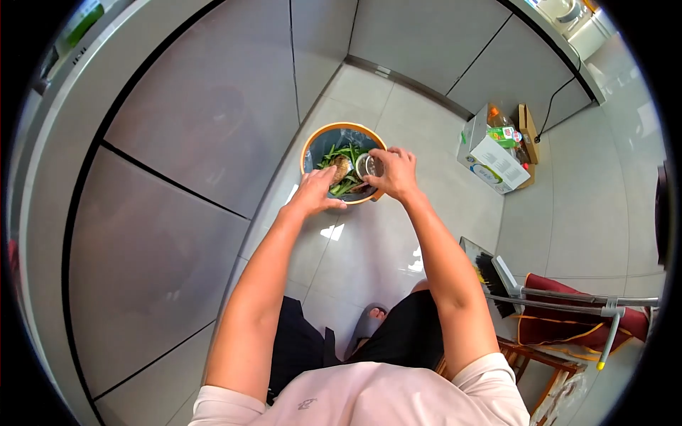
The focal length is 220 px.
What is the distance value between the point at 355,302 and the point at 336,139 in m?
0.587

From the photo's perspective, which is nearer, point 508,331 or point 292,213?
point 292,213

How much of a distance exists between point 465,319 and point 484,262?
0.525 metres

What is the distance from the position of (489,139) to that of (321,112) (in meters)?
0.745

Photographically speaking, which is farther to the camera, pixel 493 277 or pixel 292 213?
pixel 493 277

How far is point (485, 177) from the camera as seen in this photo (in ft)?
2.945

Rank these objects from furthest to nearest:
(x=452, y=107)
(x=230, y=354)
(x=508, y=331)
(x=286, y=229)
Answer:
(x=452, y=107), (x=508, y=331), (x=286, y=229), (x=230, y=354)

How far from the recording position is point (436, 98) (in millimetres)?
944

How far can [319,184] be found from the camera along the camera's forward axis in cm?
48.6

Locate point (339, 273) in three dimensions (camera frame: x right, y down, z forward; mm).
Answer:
(0, 218, 794)

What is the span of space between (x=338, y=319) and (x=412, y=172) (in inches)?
22.59

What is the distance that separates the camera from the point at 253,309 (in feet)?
0.939

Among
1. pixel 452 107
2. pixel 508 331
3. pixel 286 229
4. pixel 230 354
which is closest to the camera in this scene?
pixel 230 354

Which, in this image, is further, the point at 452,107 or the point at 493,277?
the point at 452,107

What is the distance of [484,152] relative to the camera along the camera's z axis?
783mm

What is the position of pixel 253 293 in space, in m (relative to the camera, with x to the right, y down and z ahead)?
(-0.133, 0.121, 0.302)

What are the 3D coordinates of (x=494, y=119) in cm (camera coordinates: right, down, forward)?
(73.1, -45.3, 76.2)

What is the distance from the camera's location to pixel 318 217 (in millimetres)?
826

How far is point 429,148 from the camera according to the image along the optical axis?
937 mm

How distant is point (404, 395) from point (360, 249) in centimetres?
63.3

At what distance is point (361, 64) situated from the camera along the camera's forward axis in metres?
0.941

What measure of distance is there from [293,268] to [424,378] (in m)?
0.619

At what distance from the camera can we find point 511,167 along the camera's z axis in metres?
0.756
